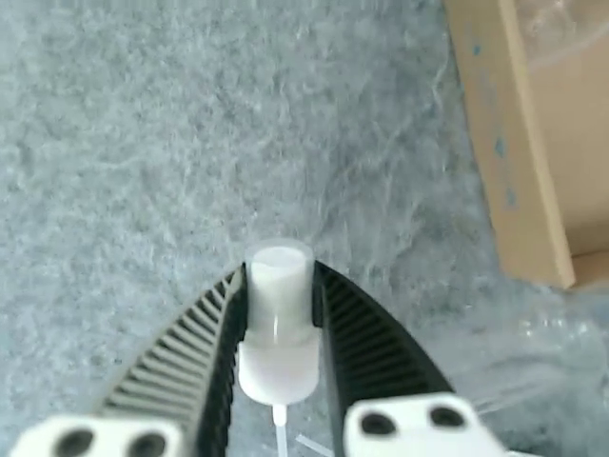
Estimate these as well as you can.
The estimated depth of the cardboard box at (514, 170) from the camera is 7.0 inches.
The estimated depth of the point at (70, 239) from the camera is 8.0 inches.
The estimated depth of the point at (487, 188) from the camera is 8.0 inches.
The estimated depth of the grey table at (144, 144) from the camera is 8.0 inches.
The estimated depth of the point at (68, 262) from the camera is 8.0 inches.
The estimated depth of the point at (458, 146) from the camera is 8.2 inches.
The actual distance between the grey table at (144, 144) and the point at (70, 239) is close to 2.2 inches.
